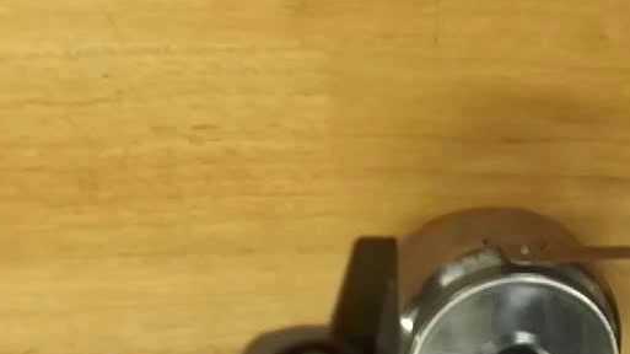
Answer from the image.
### Could you check which is nearer to the camera, the surface at (440, 181) or the surface at (365, 275)?
The surface at (365, 275).

### How far is the surface at (47, 81) from me, looking through this camera? Report lengths in m.
0.436 metres.

### Compared to the surface at (447, 310), how much farther from the lens is the surface at (387, 212)? Report lengths in m.
0.070 metres.

### Work out how far the surface at (451, 243) is from the camera's viewpoint. Report lengths in m.
0.416 metres.

### How far away does the surface at (455, 52) sit from the point where this was shot? Report lengths in m.
0.422 metres.

### Straight-line distance, the surface at (440, 181) to the surface at (387, 212)? Report lengths in m.
0.031 metres.

